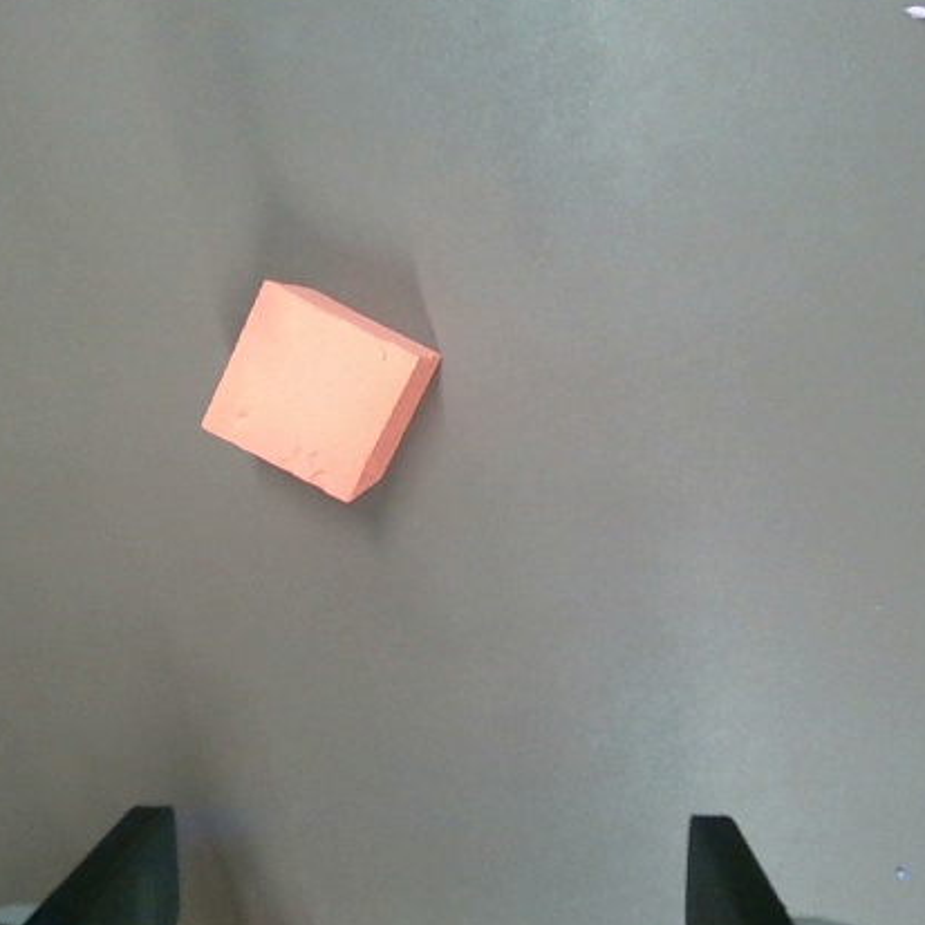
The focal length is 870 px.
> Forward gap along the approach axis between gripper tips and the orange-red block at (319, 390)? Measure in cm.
15.6cm
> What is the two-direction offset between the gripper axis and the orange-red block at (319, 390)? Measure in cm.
left by 5.1cm, up by 9.9cm
